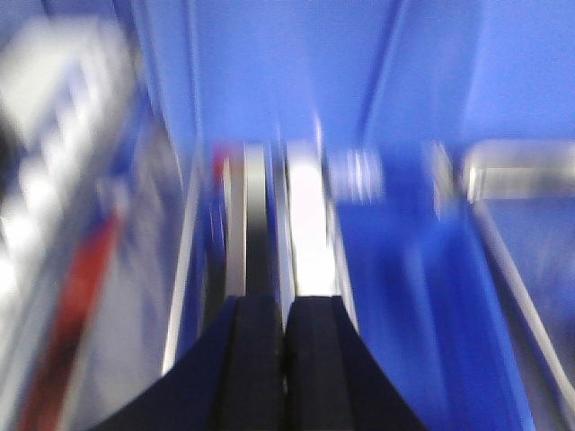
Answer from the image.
Please verify whether the lens is less than 8 inches from the spot at pixel column 86, row 183. Yes or no?
no
what depth is the spot at pixel column 473, row 268 at
No need to be exact.
22 inches
Depth-wise, the spot at pixel column 445, row 134 or the spot at pixel column 311, row 23: which comes first?
the spot at pixel column 311, row 23
At what distance from the camera does the spot at pixel column 231, row 56 appear? No need to be exact.
11 inches
I'd like the distance from the camera to the spot at pixel column 206, row 94. No need to be exact.
12 inches
